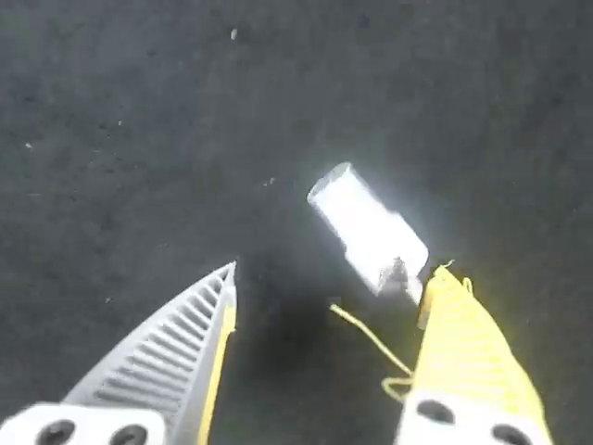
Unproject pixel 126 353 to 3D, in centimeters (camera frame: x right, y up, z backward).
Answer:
(-3.5, -3.0, -9.2)

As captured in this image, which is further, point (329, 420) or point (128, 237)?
point (329, 420)

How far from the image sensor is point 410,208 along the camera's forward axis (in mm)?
146

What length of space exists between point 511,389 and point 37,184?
0.445 feet

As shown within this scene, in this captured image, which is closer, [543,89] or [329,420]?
[543,89]

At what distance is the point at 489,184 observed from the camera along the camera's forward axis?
0.147 m

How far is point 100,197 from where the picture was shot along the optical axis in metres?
0.133

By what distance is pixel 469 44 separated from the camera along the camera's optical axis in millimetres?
132

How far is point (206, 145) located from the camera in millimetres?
132

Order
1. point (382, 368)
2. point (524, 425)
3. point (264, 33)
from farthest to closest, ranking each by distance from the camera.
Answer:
1. point (382, 368)
2. point (264, 33)
3. point (524, 425)

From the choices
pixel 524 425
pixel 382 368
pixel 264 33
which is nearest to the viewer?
pixel 524 425

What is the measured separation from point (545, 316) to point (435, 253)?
5.7cm

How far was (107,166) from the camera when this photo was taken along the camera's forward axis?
0.130 meters

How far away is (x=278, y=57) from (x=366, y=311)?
0.094 metres

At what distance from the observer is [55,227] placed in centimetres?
13.4

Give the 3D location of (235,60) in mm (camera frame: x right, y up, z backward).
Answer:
(-15, 47, -126)

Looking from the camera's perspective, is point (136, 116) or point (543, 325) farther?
point (543, 325)

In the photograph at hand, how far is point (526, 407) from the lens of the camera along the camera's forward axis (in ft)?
0.250

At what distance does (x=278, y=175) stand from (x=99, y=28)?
67mm

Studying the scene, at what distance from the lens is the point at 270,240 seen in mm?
143

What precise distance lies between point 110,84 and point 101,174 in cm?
2.7

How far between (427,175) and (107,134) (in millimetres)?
104

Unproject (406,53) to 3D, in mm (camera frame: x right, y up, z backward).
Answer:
(37, 51, -131)
